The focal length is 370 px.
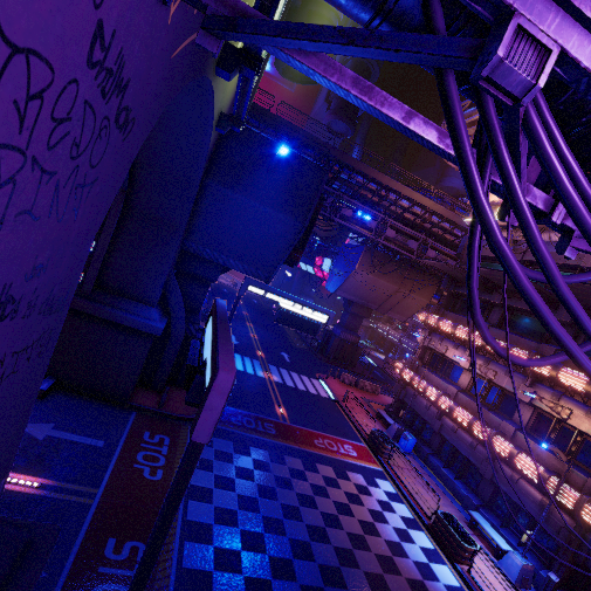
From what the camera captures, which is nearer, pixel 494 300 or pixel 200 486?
pixel 200 486

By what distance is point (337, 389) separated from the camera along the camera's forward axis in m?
33.3

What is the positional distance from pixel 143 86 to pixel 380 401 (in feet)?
113

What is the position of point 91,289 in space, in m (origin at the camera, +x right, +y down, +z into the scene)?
(-8.71, -0.21, 16.53)

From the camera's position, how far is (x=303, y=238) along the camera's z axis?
20.6 m

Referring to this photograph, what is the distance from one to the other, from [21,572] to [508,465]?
2081 cm

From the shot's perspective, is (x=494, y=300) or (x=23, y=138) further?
(x=494, y=300)

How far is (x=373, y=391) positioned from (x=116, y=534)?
29296 millimetres

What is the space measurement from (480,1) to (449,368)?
1060 inches

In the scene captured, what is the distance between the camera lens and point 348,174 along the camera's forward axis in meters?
33.8

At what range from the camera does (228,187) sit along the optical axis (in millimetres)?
16947

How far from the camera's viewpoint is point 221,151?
16638mm

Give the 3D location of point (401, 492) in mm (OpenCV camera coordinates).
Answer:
(5727, 10546, 19410)

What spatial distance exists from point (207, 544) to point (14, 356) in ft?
35.6

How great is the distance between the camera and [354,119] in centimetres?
6388

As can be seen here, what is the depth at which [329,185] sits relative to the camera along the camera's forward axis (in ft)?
116

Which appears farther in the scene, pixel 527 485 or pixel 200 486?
pixel 527 485

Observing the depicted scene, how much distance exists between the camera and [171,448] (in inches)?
614

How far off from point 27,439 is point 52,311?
1219cm

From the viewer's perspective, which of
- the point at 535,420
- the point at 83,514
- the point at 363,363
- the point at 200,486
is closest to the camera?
the point at 83,514

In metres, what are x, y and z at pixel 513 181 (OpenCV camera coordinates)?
(1.88, -0.97, 3.18)

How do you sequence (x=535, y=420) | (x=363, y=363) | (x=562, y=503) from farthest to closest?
(x=363, y=363) → (x=535, y=420) → (x=562, y=503)

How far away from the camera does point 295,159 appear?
17.3 metres
